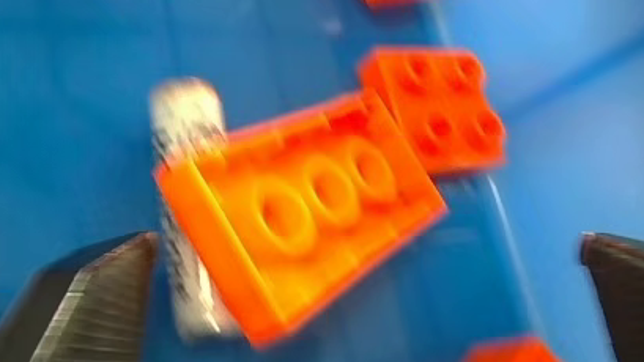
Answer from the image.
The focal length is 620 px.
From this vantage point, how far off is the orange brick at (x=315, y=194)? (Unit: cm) 11.5 centimetres.
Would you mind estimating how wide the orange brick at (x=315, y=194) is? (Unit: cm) 3.3 centimetres.
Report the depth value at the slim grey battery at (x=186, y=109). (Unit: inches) 4.6 inches.
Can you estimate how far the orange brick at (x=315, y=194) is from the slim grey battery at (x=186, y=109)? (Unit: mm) 29 millimetres.
